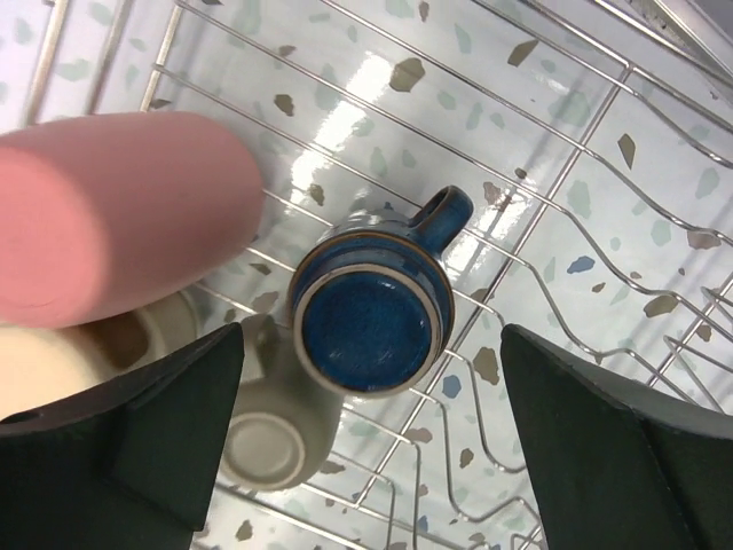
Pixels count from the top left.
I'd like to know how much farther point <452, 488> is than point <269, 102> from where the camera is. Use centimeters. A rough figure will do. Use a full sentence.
Seen from the camera, point <452, 488> lies further off than point <269, 102> by about 7 centimeters.
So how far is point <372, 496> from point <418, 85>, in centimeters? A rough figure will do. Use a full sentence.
A string stretched from point <372, 496> to point <418, 85> would measure 26 centimeters.
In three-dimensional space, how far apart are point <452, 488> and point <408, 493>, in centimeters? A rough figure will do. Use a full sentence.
From point <452, 488> to point <408, 493> it is 3 centimeters.
